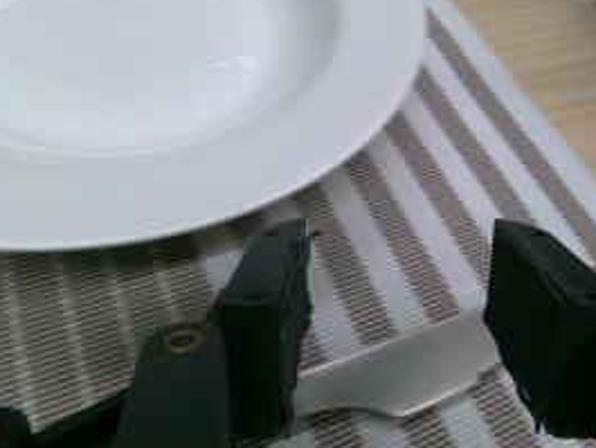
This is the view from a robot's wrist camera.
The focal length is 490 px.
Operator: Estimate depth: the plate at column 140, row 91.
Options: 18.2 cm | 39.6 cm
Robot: 18.2 cm
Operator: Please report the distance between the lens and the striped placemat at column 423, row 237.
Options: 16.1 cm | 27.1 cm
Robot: 16.1 cm
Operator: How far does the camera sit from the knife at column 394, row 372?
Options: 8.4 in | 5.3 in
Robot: 5.3 in
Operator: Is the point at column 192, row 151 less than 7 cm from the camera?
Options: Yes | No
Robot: No
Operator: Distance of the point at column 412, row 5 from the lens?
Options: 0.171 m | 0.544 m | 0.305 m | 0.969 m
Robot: 0.171 m
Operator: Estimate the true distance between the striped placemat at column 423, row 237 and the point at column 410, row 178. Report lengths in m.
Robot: 0.024 m.
